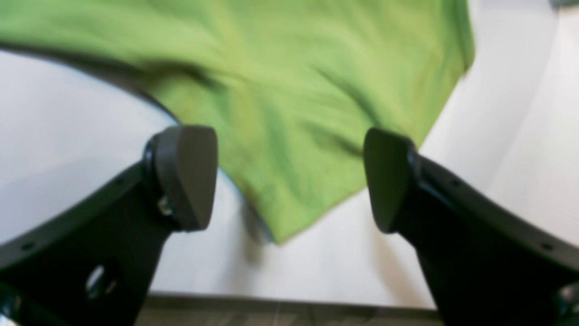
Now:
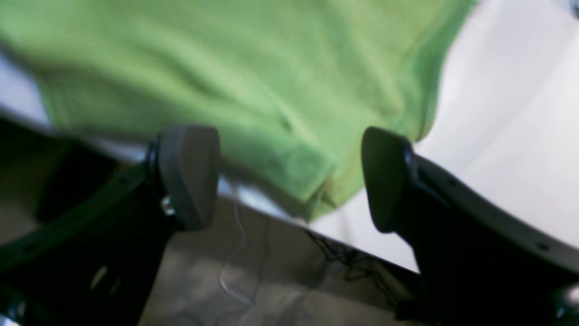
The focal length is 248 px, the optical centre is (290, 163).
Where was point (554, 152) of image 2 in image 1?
out of view
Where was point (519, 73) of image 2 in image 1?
[516, 88]
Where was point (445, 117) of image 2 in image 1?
[457, 155]
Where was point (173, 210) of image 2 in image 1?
on the gripper
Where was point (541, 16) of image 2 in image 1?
[519, 29]
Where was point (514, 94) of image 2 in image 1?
[518, 108]
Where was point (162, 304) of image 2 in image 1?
out of view
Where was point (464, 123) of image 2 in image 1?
[477, 154]
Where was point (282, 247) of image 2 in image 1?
hidden
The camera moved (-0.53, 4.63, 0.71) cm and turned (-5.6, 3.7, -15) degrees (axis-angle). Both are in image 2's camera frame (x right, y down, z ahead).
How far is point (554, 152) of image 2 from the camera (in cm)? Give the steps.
In image 1: out of view, so can't triangulate
Depth by eye ≈ 27.4 cm
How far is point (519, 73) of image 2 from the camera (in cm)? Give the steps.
In image 1: (516, 88)
Lens distortion: small
Corrected for the turn = (516, 88) rotated by (5.6, -3.7, 15) degrees = (507, 124)
Shift in y = 124 - 73 = 51 px
Pixels from centre = 124 - 163 = -39 px
Depth = (focal length * move down - pixels from centre * move ahead) / shift = (248 * 4.63 - (-39) * 0.71) / 51 = (1148.24 - (-27.69)) / 51 = 1175.93 / 51 = 23.1 cm
